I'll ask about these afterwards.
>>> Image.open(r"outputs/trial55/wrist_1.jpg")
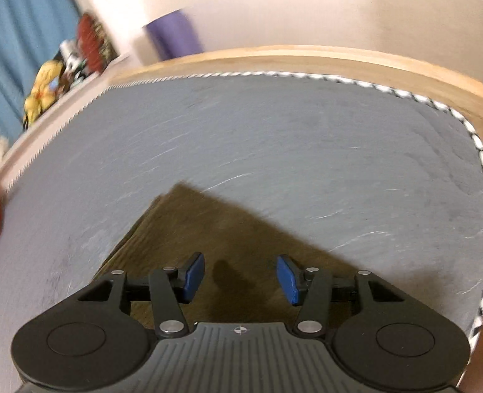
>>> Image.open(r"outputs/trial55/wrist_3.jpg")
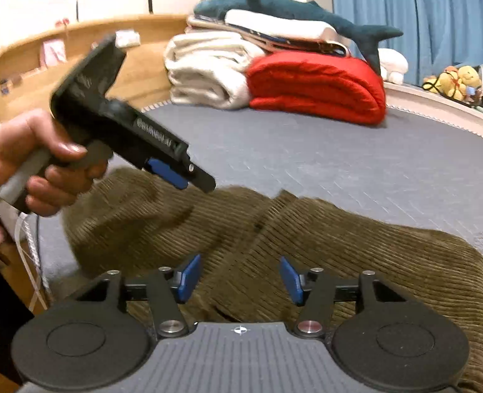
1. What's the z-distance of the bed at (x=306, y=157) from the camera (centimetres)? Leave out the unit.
52.6
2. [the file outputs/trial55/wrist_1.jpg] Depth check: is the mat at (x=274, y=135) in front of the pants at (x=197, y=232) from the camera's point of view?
nope
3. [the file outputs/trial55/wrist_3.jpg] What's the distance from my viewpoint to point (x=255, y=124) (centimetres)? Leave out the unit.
79.3
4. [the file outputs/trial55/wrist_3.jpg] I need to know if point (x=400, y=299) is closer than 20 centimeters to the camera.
yep
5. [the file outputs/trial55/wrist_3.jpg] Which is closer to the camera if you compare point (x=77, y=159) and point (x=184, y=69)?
point (x=77, y=159)
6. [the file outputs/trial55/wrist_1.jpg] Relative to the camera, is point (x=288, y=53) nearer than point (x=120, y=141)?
yep
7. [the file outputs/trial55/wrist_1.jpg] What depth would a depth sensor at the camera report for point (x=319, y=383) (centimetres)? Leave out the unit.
3.6
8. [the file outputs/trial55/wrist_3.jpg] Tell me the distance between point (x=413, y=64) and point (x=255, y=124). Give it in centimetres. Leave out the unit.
163.0
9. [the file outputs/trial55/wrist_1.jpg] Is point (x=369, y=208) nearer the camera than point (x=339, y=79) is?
yep
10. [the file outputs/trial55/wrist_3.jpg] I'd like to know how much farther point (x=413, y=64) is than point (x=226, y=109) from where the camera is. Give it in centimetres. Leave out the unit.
21.4
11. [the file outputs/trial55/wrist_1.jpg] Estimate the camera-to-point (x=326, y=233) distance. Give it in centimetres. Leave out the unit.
18.0
